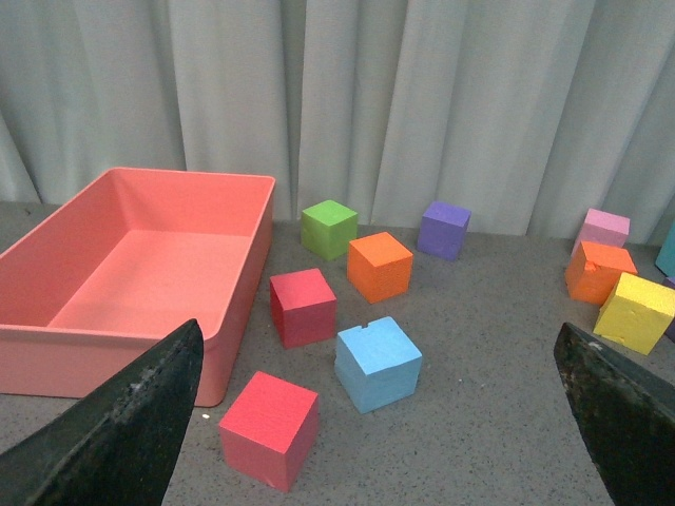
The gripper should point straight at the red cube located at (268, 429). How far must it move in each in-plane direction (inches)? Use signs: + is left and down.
(2.5, 8.2)
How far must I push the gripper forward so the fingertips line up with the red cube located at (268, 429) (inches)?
5.3
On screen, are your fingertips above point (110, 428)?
yes
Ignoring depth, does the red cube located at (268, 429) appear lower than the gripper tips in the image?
yes
